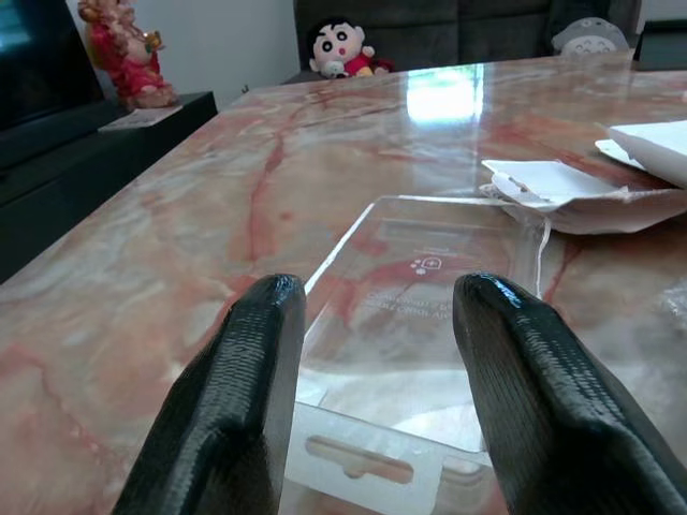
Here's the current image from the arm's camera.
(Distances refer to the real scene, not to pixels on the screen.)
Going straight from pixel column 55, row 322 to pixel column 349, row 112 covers 18 inches.
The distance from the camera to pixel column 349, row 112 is 23 inches.
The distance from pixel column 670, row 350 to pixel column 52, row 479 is 9 inches.
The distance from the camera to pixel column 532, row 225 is 10 inches.
